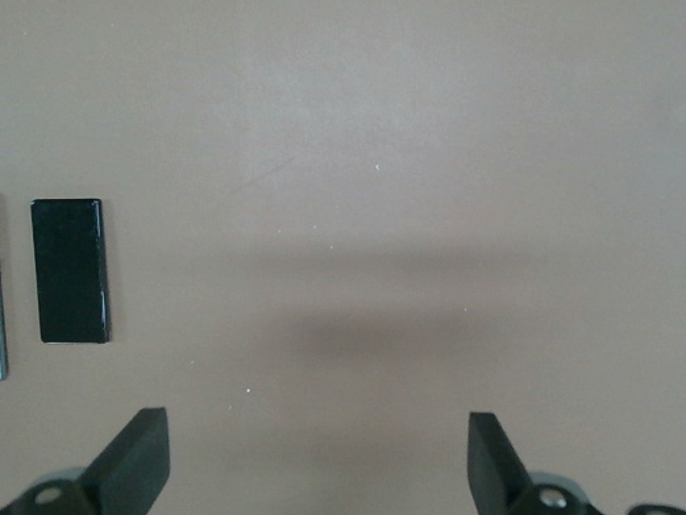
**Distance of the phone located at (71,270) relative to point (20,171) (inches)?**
About 4.6 inches, straight-line.

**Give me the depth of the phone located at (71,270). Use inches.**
Roughly 21.7 inches.

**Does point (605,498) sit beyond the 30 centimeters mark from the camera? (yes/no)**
yes

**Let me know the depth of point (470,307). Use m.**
Maybe 0.553 meters.

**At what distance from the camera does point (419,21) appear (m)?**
Roughly 0.504 meters.

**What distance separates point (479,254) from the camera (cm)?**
Roughly 54.3 centimeters.

